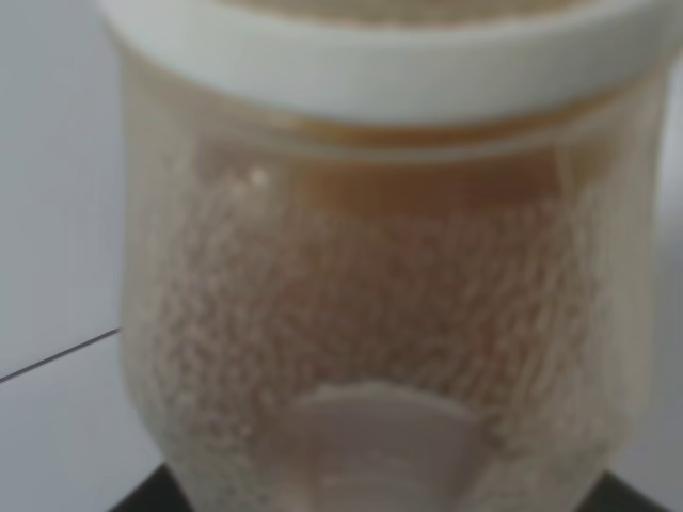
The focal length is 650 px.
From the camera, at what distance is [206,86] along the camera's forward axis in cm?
25.8

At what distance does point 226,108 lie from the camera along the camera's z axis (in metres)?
0.259

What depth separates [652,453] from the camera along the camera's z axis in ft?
0.559

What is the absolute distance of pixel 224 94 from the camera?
25.8 centimetres

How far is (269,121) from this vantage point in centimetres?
25.7

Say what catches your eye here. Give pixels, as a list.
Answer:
- brown drink (427, 187)
- bottle (372, 320)

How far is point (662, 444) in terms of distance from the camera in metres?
0.166

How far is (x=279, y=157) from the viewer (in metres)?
0.257
